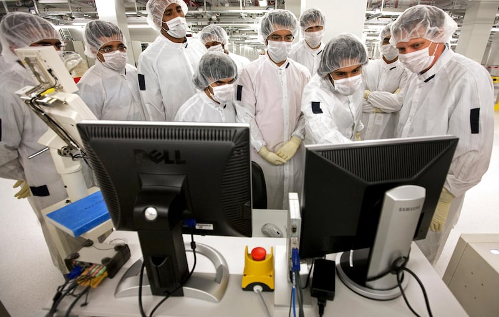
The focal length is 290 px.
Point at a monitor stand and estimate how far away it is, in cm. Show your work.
Pixel: (385, 246)
Edge pixels: (358, 293), (416, 186)
Span in the image = √((416 - 358)² + (293 - 186)²) = 122 px
True span ≈ 30.3 cm
Depth = focal length · true span / span in the image = 290 · 30.3 / 122 = 72.0 cm
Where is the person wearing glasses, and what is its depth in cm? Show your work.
Pixel: (275, 106)
Edge pixels: (273, 11), (279, 207)
Span in the image = √((279 - 273)² + (207 - 11)²) = 196 px
True span ≈ 110.5 cm
Depth = focal length · true span / span in the image = 290 · 110.5 / 196 = 163.5 cm
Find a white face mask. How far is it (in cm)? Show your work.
Pixel: (418, 60)
Edge pixels: (402, 63), (434, 56)
Span in the image = √((434 - 402)² + (63 - 56)²) = 33 px
True span ≈ 13.2 cm
Depth = focal length · true span / span in the image = 290 · 13.2 / 33 = 116.0 cm
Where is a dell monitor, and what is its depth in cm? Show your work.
Pixel: (172, 187)
Edge pixels: (87, 121), (251, 235)
Span in the image = √((251 - 87)² + (235 - 121)²) = 200 px
True span ≈ 48.4 cm
Depth = focal length · true span / span in the image = 290 · 48.4 / 200 = 70.2 cm
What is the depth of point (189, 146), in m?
0.686
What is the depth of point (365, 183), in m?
0.690
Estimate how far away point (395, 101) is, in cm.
166.5
